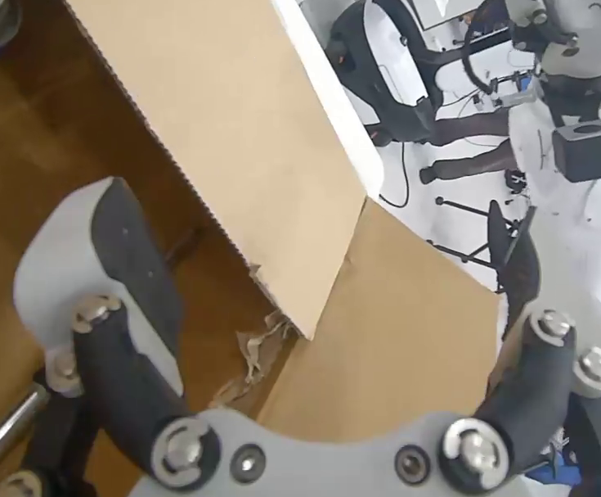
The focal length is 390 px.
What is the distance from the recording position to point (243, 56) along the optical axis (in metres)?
0.168

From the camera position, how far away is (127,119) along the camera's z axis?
0.951 feet

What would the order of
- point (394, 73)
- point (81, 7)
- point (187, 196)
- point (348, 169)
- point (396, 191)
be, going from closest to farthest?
point (81, 7), point (348, 169), point (187, 196), point (394, 73), point (396, 191)

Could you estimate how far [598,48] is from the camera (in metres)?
0.244

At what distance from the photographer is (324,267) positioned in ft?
0.658

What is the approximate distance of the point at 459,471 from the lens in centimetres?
6.5

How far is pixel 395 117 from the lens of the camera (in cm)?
174.9

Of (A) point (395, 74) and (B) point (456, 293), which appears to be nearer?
(B) point (456, 293)

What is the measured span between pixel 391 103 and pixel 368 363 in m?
1.692

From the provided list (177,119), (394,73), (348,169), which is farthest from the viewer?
(394,73)

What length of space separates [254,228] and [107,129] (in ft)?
0.600

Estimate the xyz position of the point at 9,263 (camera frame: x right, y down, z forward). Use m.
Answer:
(-0.164, 0.008, 0.230)

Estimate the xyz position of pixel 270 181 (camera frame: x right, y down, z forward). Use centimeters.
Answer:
(-1.3, -3.0, 17.4)

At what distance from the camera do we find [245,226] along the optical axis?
0.159 meters

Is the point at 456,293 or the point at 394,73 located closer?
the point at 456,293

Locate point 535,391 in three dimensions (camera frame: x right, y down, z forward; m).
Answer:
(0.043, 0.027, 0.072)

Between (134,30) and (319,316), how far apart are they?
14.6 centimetres

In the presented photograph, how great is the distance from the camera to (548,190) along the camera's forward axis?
0.380 m

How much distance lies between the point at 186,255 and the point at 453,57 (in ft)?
5.926

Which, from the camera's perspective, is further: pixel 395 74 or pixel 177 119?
pixel 395 74

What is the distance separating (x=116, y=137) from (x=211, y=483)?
271 millimetres

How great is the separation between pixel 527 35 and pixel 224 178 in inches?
9.99

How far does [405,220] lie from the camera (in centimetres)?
222.6
